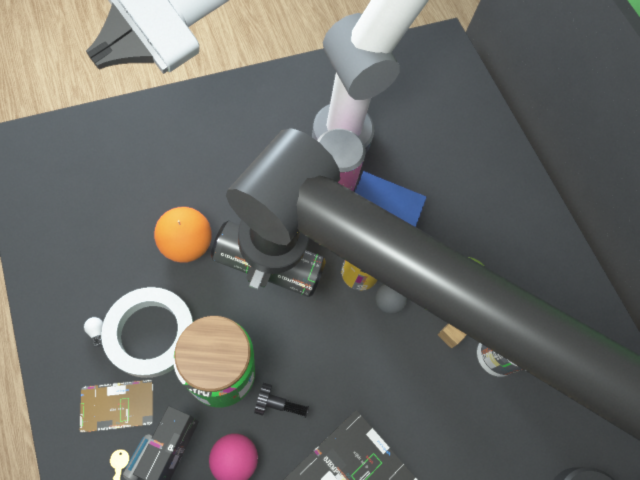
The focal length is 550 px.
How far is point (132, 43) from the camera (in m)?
0.51
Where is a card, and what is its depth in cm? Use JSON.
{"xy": [116, 406], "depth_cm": 68.2}
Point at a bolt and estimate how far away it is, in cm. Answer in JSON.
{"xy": [277, 403], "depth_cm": 67.6}
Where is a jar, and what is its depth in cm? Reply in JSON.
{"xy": [215, 361], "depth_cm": 57.6}
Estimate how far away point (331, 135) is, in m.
0.72
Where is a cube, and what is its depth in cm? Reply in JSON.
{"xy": [451, 335], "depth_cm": 73.2}
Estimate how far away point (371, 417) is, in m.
0.71
